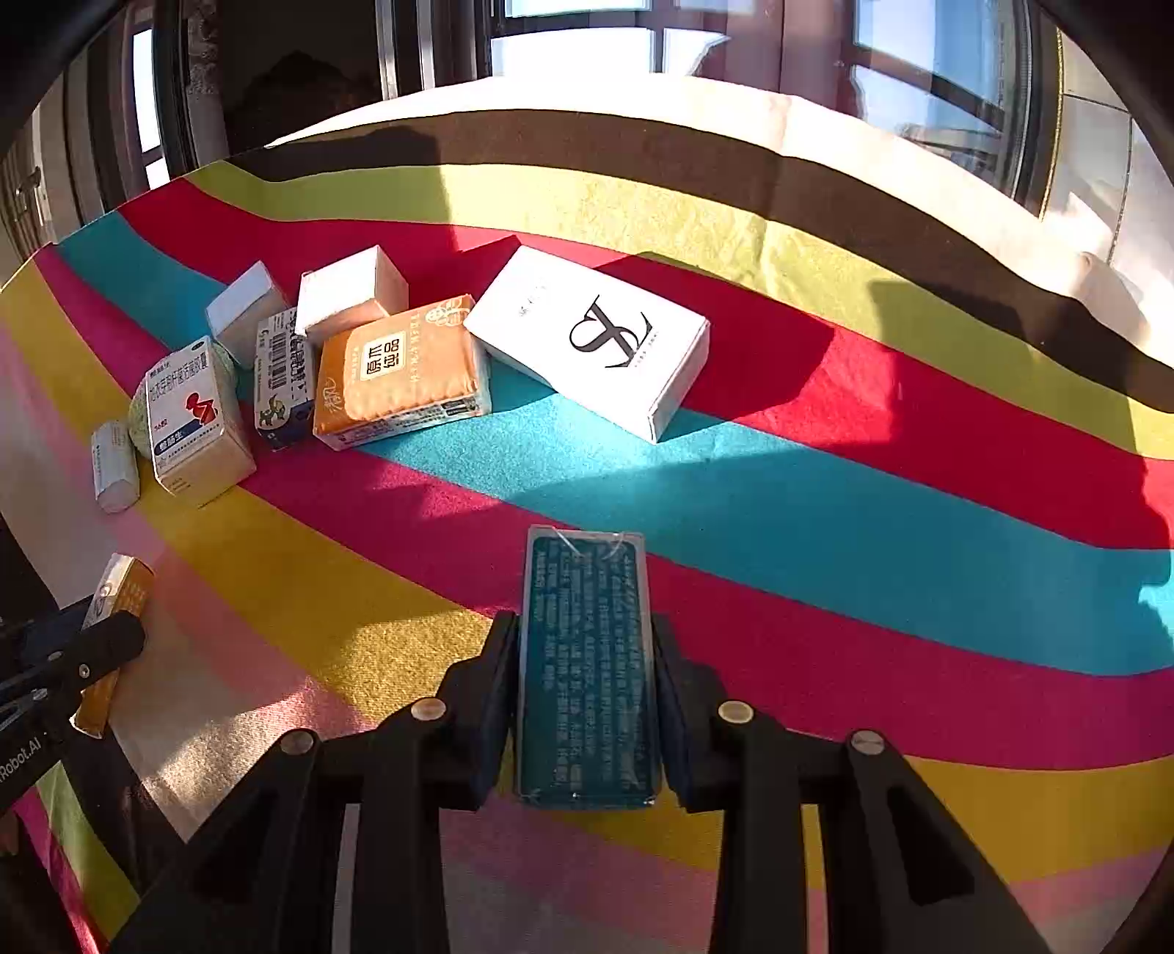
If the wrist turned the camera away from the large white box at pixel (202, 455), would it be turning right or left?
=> right
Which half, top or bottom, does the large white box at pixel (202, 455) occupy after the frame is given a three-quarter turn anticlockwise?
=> top
